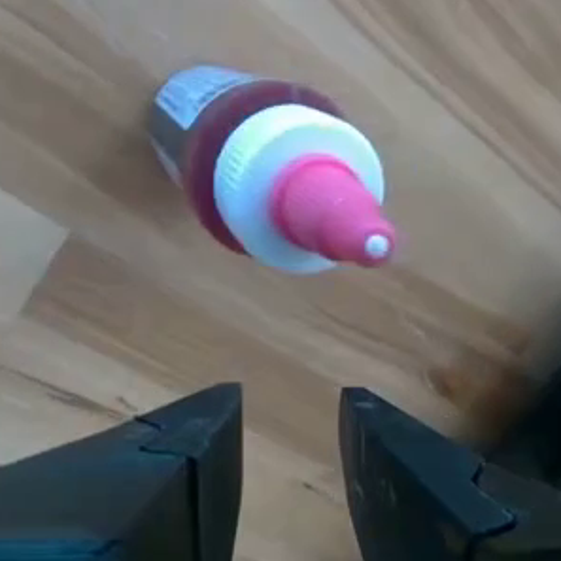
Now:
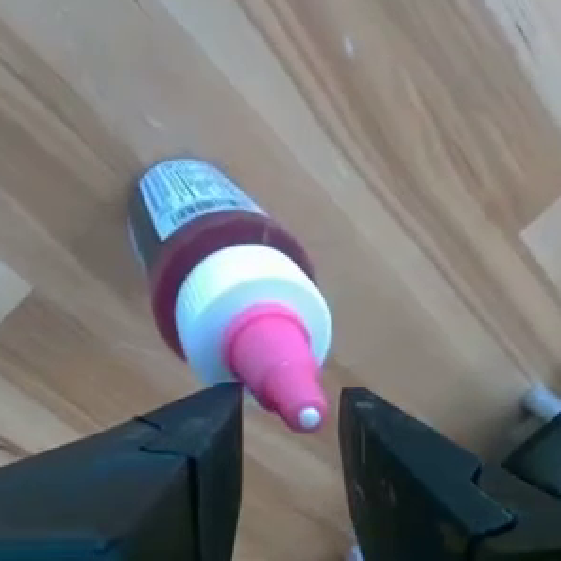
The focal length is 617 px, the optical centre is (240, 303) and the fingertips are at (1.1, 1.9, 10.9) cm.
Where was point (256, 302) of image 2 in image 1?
[294, 157]
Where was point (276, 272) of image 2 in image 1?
[309, 120]
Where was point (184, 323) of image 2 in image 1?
[225, 199]
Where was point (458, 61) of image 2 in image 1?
out of view
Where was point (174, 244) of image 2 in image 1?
[199, 126]
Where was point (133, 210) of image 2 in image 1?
[154, 126]
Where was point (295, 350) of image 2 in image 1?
[347, 188]
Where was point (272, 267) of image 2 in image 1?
[304, 116]
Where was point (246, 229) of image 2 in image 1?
[272, 92]
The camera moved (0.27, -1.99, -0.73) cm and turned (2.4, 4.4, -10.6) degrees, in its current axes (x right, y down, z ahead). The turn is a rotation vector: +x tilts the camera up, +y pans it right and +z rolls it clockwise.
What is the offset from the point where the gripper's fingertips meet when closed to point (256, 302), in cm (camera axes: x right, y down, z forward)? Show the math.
Same point in image 1: (294, 157)
Lens distortion: small
Without the rotation = (294, 157) rotated by (-2.4, -4.4, 10.6) degrees = (270, 192)
Parallax in y = 192 − 302 = -110 px
Pixels from centre = 192 − 303 = -111 px
Depth = (focal length × move down − pixels from centre × move ahead) / parallax = (617 × (-1.99) − (-111) × (-0.73)) / (-110) = (-1227.83 − 81.03) / (-110) = -1308.86 / (-110) = 11.9 cm
Right of the camera = (x − centre x) × depth / focal length = (256 − 240) × 11.9 / 617 = 0.3 cm
Down from the camera = (y − centre y) × depth / focal length = (302 − 303) × 11.9 / 617 = 0.0 cm
From the fingertips = (right, down, depth) − fingertips = (0.3, 0.0, 11.9) − (1.1, 1.9, 10.9) = (-0.8, -1.9, 1.0) cm
Would closing now pinch that exact spot? no
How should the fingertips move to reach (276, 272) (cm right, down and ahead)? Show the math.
Same point in image 1: (309, 120)
Lens distortion: small
Without the rotation = (309, 120) rotated by (-2.4, -4.4, 10.6) degrees = (291, 160)
Parallax in y = 160 − 272 = -112 px
Pixels from centre = 160 − 303 = -143 px
Depth = (focal length × move down − pixels from centre × move ahead) / parallax = (617 × (-1.99) − (-143) × (-0.73)) / (-112) = (-1227.83 − 104.39) / (-112) = -1332.22 / (-112) = 11.9 cm
Right of the camera = (x − centre x) × depth / focal length = (276 − 240) × 11.9 / 617 = 0.7 cm
Down from the camera = (y − centre y) × depth / focal length = (272 − 303) × 11.9 / 617 = -0.6 cm
From the fingertips = (right, down, depth) − fingertips = (0.7, -0.6, 11.9) − (1.1, 1.9, 10.9) = (-0.4, -2.5, 1.0) cm
Would closing now pinch that exact spot? no
